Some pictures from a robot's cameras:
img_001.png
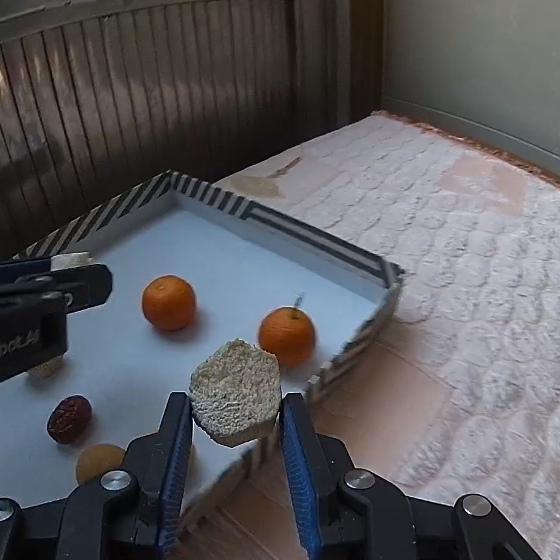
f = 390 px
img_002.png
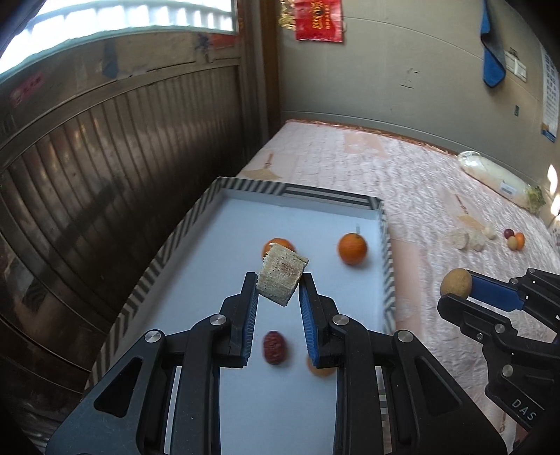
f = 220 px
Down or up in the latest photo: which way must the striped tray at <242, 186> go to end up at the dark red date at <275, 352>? Down
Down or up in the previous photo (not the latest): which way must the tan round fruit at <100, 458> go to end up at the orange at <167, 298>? Up
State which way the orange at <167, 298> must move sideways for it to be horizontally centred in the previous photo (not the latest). Right
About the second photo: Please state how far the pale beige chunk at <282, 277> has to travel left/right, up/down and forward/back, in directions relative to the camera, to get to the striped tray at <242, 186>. 51 millimetres to the left / 83 millimetres up / 184 millimetres forward
